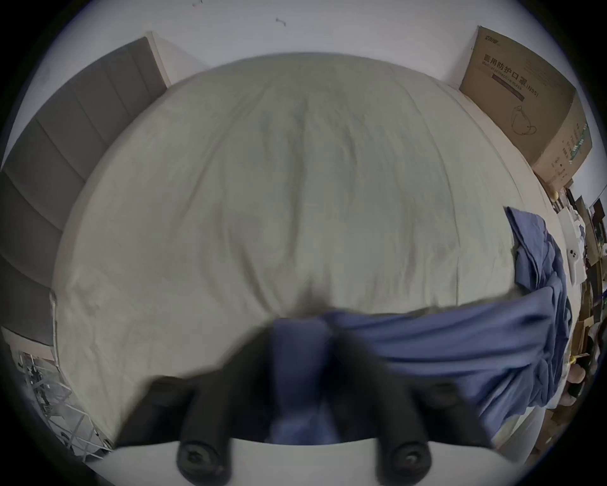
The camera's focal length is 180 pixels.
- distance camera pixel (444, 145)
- 17.1 cm.
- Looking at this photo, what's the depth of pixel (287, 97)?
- 21.0 cm.
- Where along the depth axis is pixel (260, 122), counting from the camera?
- 18.3 cm.
